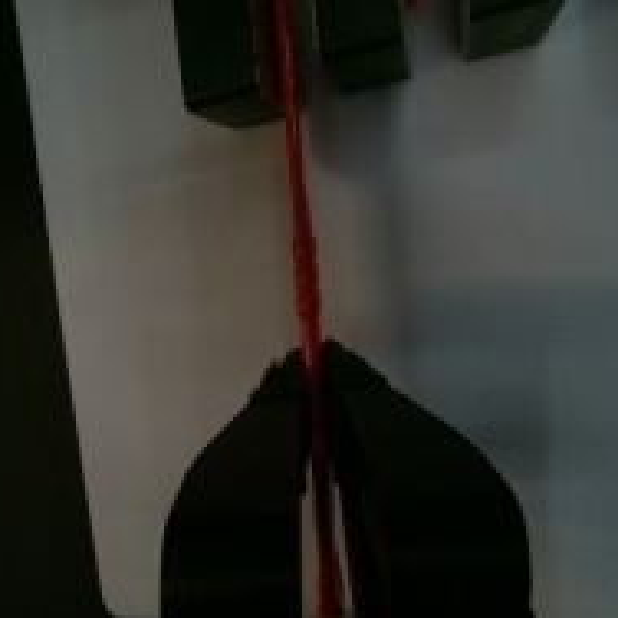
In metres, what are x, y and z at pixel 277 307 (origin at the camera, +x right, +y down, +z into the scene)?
(-0.010, 0.000, 0.170)

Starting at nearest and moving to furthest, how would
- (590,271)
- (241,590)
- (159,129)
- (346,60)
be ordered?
(241,590), (346,60), (590,271), (159,129)

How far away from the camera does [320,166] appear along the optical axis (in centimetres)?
16.2

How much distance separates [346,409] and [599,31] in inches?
4.18

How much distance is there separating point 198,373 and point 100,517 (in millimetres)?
64

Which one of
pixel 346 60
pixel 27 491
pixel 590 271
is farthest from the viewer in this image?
pixel 27 491

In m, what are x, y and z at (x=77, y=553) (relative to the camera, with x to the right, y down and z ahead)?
(-0.095, 0.075, 0.204)

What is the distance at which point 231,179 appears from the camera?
0.558 feet

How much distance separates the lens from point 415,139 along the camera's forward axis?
15.4 centimetres

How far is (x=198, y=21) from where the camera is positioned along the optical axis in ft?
0.397

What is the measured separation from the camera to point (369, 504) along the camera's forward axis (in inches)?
3.27

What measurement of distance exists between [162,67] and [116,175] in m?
0.034

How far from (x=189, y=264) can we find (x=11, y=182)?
81 mm

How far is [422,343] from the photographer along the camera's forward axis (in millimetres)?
159

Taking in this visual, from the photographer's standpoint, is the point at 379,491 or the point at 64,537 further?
the point at 64,537

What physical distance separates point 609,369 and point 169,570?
0.130m

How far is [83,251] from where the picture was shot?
189 mm

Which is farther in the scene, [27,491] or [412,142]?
[27,491]

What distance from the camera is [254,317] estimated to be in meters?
0.173

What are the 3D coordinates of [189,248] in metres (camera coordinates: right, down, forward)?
(-0.042, -0.016, 0.178)

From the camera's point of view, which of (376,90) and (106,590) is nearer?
(376,90)

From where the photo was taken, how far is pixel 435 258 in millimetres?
156

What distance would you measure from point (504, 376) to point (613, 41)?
74mm
